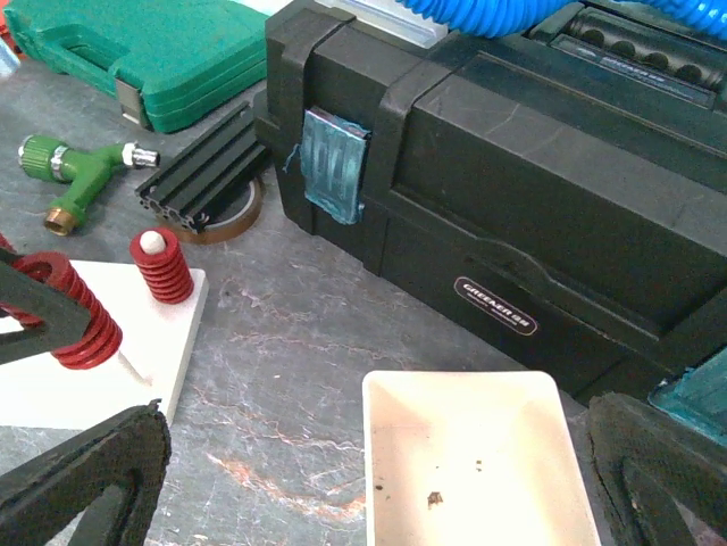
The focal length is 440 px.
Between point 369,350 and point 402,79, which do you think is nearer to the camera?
point 402,79

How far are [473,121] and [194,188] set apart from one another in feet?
0.78

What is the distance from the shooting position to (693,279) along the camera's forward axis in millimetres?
197

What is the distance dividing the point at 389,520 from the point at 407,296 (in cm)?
16.1

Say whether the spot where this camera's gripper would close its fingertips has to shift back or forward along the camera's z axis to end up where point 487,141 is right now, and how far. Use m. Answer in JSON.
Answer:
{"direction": "forward", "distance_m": 0.120}

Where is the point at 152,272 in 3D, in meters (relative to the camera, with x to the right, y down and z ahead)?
(-0.135, 0.001, 0.285)

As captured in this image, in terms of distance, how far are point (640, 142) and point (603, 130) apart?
17 mm

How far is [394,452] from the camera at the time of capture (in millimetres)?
283

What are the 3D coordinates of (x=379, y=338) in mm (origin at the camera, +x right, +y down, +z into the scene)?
(15, 51, 333)

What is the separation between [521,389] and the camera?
25.2cm

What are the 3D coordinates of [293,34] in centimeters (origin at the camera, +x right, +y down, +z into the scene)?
(-3.8, -13.5, 25.1)

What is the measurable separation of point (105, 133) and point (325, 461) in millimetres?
382

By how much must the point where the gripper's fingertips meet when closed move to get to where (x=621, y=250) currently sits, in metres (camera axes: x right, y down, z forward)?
(0.124, -0.043, 0.113)

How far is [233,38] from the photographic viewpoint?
18.07 inches

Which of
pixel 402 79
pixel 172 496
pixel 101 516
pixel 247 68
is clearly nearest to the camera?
pixel 101 516

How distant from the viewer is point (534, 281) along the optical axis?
0.24m

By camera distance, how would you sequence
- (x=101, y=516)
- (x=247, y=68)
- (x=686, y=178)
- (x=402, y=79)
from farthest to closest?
(x=247, y=68) > (x=402, y=79) > (x=686, y=178) > (x=101, y=516)

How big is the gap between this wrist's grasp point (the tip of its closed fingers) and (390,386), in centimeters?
15.3

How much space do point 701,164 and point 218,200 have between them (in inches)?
12.54

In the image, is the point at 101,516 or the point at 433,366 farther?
the point at 433,366

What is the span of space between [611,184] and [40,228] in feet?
1.37

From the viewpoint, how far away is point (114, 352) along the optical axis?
20.8 cm

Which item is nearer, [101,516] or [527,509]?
[101,516]

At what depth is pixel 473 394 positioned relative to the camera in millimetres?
255

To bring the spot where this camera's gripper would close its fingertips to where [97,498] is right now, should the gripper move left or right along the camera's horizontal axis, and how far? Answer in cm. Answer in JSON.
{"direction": "left", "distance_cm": 4.8}

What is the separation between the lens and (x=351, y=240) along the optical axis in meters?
0.35

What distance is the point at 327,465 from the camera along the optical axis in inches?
10.89
